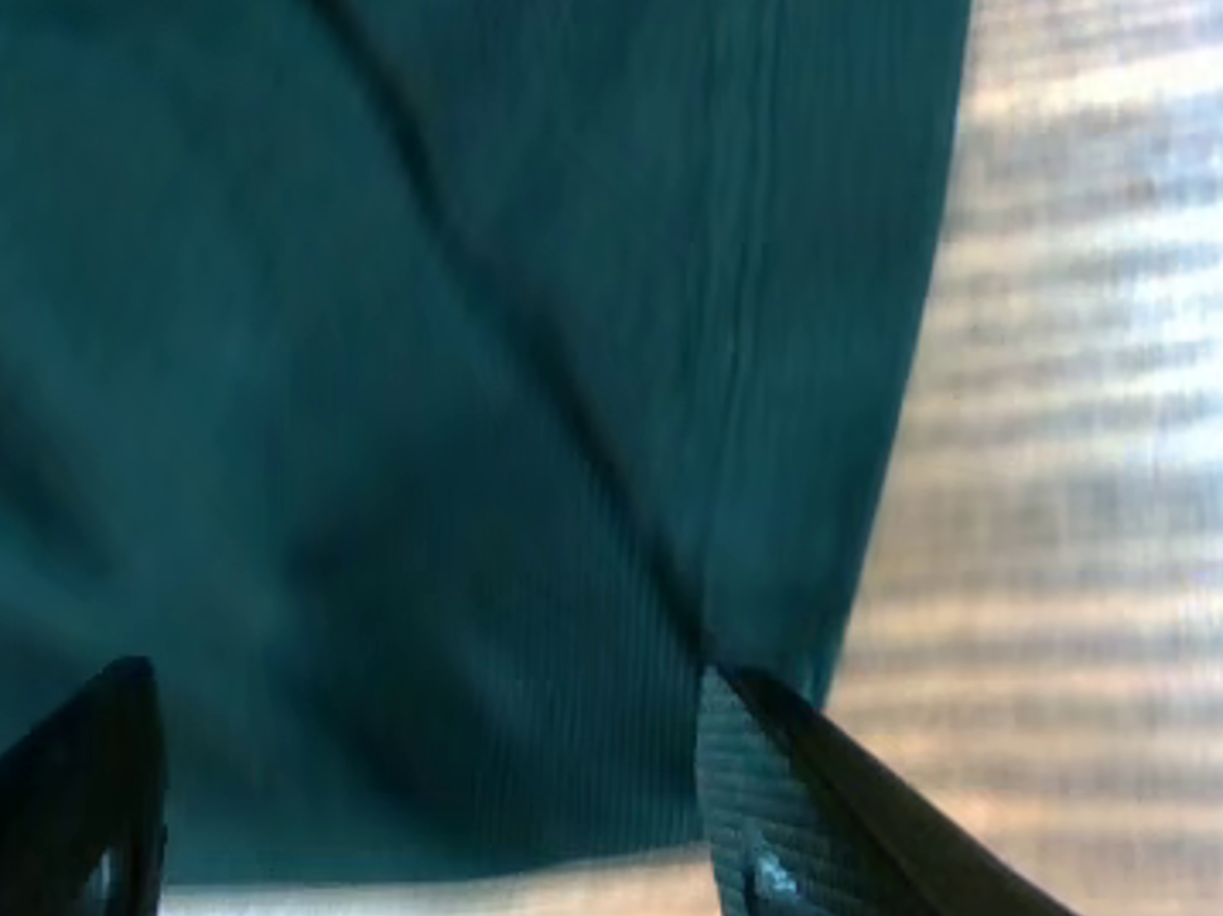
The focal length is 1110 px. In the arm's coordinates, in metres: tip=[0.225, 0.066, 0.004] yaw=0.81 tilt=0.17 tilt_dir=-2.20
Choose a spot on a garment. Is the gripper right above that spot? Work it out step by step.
Garment: pixel (162, 138)
Where the gripper would land: (477, 619)
Offset right in the image ≈ -0.027 m
Offset up in the image ≈ 0.046 m
Image right, in the arm's axes = (cos(yaw), sin(yaw)) = (cos(0.81), sin(0.81)) = (0.689, 0.724)
Image up, in the arm's axes = (-sin(yaw), cos(yaw)) = (-0.724, 0.689)
Move = offset right × image right + offset up × image up = -0.027 × (0.689, 0.724) + 0.046 × (-0.724, 0.689) = (-0.052, 0.012) m
Goal = tip + move = (0.225, 0.066) + (-0.052, 0.012) = (0.173, 0.078) m
Length of the move = √((-0.052)² + 0.012²) = 0.053 m
Lined up (within 0.02 m)? 0.053 ≥ 0.02, so no
